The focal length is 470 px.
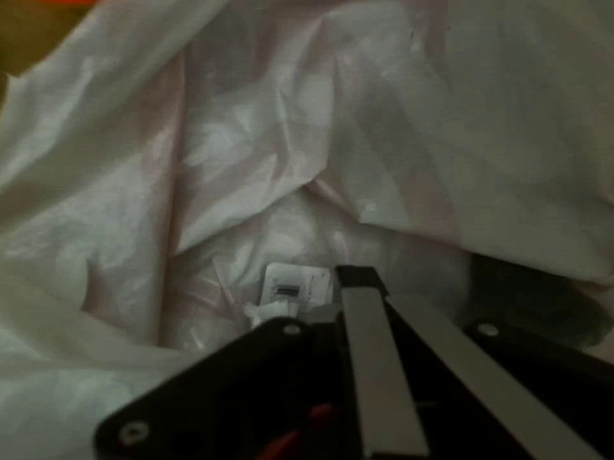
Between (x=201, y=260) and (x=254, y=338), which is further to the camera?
(x=201, y=260)

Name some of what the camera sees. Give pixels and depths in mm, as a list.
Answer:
- small white barcode tag (302, 280): 210 mm

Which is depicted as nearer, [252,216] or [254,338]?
[254,338]

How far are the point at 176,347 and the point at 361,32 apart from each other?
15.5 cm

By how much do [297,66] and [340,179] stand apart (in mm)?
50

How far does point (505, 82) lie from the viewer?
8.36 inches

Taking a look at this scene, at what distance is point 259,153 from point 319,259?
5.5 centimetres

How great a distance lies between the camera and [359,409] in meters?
0.084

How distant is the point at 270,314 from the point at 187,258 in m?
0.044

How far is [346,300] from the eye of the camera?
0.139 m

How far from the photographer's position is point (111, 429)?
0.081 meters

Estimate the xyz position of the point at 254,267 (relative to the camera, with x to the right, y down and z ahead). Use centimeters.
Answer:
(-2.3, 1.6, 20.5)

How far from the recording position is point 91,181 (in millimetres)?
181

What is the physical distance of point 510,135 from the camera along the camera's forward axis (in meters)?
0.215

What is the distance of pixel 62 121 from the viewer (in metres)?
0.163

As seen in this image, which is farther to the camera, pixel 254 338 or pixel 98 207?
pixel 98 207

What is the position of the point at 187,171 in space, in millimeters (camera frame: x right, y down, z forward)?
(-49, -24, 190)

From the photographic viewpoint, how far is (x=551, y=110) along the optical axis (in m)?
0.217
